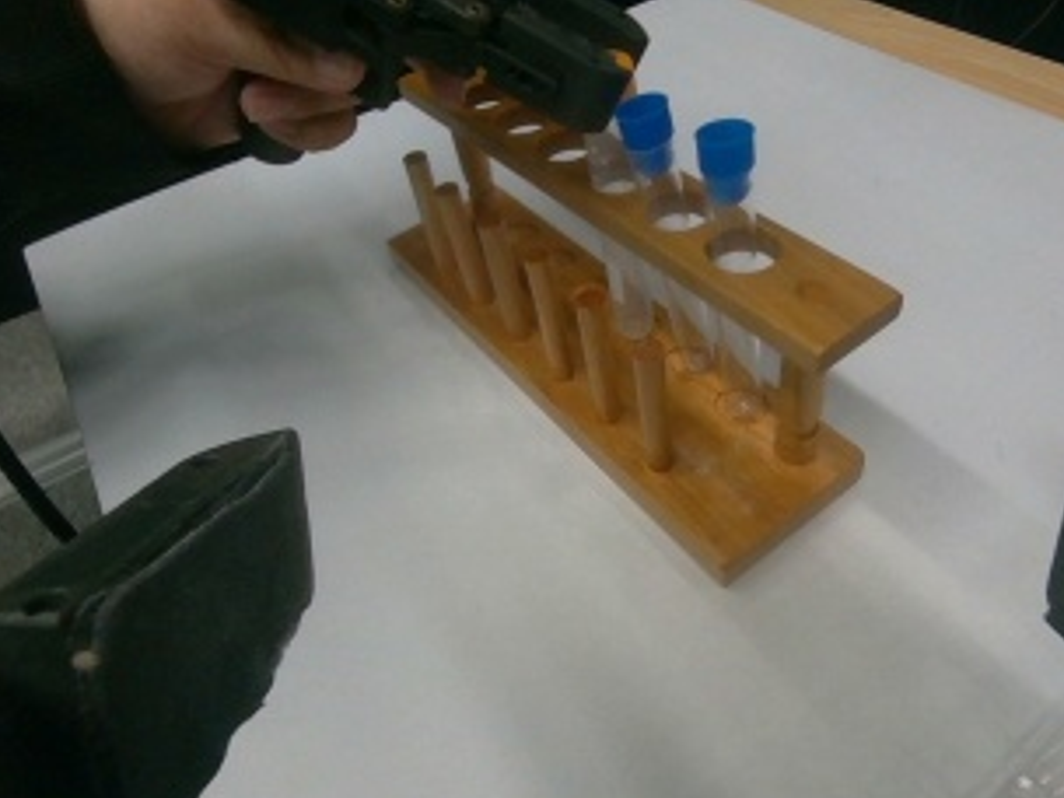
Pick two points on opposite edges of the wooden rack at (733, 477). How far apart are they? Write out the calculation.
True size ≈ 20.9 cm
Opposite edges: (469, 104), (853, 481)
Size in pixels = √((853 − 469)² + (481 − 104)²) = 538 px
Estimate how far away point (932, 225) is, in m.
0.365
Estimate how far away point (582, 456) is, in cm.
29.4
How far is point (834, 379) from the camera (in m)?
0.307
